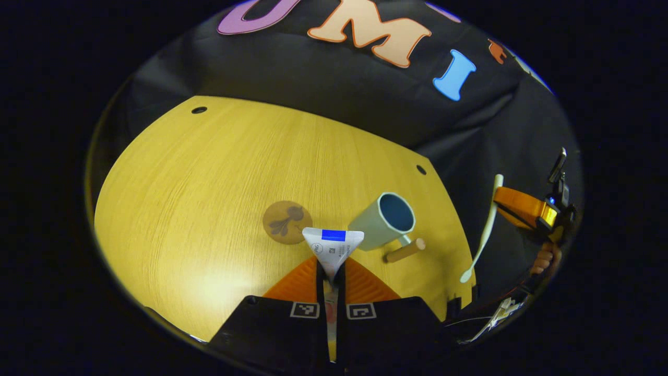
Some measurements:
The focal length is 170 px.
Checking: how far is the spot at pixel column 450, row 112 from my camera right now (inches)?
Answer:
19.8 in
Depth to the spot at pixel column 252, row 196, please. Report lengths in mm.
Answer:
273 mm
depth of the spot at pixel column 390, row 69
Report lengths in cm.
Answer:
38.5 cm
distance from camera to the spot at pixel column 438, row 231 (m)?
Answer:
0.416 m
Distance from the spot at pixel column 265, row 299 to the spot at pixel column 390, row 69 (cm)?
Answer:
65.1 cm
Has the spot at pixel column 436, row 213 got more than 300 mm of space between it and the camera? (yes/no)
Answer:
yes
